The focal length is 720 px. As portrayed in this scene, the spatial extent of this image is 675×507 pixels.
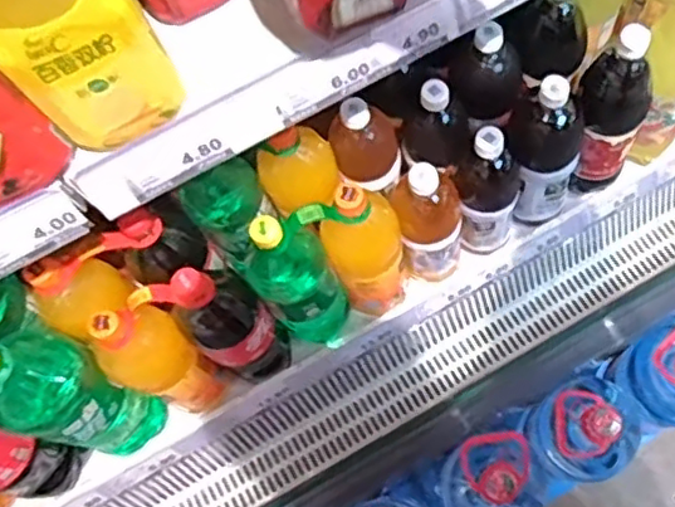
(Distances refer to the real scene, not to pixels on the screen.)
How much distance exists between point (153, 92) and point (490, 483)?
24.78 inches

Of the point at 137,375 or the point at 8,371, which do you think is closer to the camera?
the point at 8,371

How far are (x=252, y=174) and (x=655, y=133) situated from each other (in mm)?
508

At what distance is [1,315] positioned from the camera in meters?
0.788

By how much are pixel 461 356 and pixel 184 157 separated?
55.1 cm

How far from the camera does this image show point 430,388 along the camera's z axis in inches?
40.86

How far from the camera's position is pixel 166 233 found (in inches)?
30.73

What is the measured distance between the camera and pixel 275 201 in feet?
2.803

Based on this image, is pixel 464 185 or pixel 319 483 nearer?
pixel 464 185

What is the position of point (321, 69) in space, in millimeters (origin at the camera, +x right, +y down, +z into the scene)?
(-10, -152, 636)

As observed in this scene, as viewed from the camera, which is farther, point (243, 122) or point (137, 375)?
point (137, 375)

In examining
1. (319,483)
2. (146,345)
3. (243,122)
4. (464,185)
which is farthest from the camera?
(319,483)

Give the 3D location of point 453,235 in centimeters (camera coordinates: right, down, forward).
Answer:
(14.0, -2.0, 86.1)

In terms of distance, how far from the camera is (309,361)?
3.110ft

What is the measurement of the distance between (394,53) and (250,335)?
1.118ft

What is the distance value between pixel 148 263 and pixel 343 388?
360mm

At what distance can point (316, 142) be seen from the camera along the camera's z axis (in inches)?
32.00

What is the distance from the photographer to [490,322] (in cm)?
102.6

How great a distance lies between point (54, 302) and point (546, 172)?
1.821ft

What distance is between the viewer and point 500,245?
3.068 ft

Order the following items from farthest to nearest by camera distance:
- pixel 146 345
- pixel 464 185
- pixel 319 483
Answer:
1. pixel 319 483
2. pixel 464 185
3. pixel 146 345

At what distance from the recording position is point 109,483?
0.936m

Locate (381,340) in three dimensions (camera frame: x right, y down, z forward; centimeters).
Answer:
(6.1, 11.8, 96.4)
